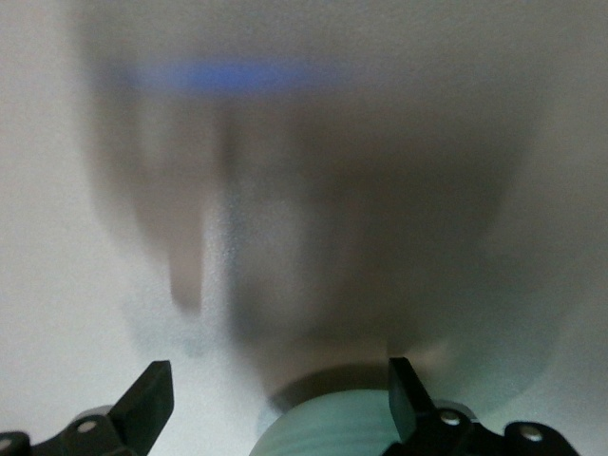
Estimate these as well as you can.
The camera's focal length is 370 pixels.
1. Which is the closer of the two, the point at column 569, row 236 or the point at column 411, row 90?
The point at column 411, row 90
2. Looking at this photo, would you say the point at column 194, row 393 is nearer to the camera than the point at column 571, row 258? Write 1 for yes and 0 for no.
0
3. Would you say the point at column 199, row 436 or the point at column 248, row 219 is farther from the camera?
The point at column 199, row 436
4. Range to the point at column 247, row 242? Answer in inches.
5.1 inches
